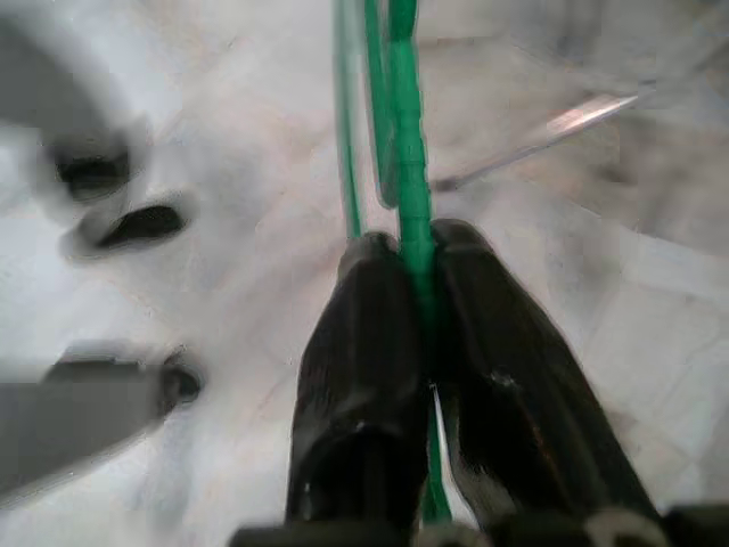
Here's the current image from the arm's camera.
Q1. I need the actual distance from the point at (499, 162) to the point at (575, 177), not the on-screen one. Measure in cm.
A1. ~24.8 cm.

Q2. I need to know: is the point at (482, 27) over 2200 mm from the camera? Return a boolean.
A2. False

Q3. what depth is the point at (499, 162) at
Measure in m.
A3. ~0.842 m.

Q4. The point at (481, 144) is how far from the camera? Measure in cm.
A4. ~95.8 cm.

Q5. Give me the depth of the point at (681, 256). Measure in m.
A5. ~0.983 m.

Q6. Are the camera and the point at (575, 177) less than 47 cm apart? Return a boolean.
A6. False

